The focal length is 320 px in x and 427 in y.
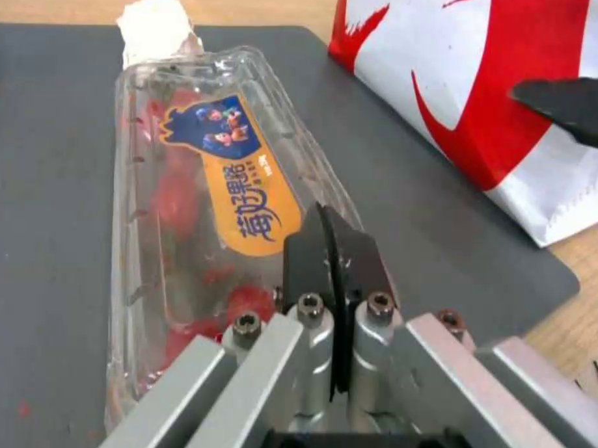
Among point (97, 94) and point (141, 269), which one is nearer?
point (141, 269)

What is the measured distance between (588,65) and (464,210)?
9.3 centimetres

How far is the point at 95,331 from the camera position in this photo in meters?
0.139

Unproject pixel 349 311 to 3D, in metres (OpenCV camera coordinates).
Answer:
(0.016, 0.021, 0.099)

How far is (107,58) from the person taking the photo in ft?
0.964

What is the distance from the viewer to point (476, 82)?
0.221 m

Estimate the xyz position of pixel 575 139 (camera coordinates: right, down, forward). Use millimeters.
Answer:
(127, -29, 146)

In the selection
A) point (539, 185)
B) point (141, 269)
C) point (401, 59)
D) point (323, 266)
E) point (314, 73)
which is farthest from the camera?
point (314, 73)

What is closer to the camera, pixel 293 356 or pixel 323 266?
pixel 293 356

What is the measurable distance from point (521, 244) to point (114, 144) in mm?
294

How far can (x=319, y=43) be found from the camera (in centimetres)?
41.9

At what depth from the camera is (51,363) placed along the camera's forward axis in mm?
128

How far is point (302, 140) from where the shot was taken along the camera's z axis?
0.255 metres

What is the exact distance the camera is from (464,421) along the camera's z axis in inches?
2.66

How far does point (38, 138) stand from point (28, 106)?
0.118 feet

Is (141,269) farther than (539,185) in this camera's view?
No

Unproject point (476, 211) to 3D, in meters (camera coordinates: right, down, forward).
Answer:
(0.135, -0.007, 0.242)

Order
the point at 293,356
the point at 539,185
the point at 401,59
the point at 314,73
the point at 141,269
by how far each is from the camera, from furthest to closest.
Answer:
the point at 314,73
the point at 401,59
the point at 539,185
the point at 141,269
the point at 293,356

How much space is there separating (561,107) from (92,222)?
24.1 cm

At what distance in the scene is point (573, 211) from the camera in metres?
0.214

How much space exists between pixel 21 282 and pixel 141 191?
0.224 ft

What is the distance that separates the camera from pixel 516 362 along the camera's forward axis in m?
0.077

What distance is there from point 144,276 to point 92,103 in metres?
0.147
